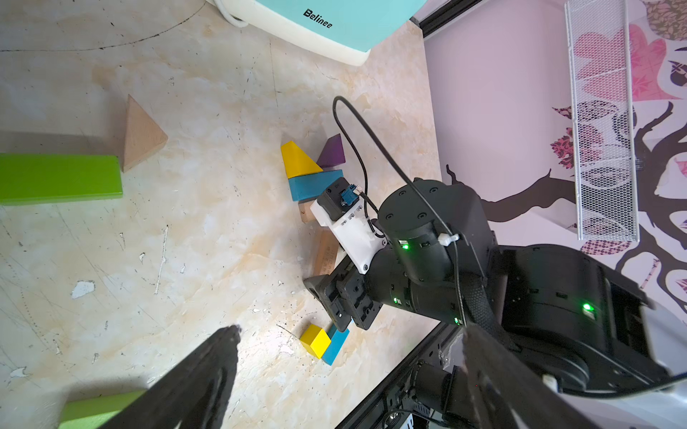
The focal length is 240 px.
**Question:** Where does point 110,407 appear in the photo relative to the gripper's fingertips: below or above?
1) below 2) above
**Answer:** 1) below

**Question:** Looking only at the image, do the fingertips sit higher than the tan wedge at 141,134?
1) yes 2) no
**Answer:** 2) no

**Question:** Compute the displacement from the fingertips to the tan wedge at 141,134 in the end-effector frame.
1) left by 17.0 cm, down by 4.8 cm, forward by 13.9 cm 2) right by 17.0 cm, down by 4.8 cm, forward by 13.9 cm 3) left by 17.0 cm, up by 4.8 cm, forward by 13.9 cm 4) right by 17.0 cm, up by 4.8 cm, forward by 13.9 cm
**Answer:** 3) left by 17.0 cm, up by 4.8 cm, forward by 13.9 cm

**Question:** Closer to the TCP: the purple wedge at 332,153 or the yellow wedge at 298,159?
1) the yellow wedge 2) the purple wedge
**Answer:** 1) the yellow wedge

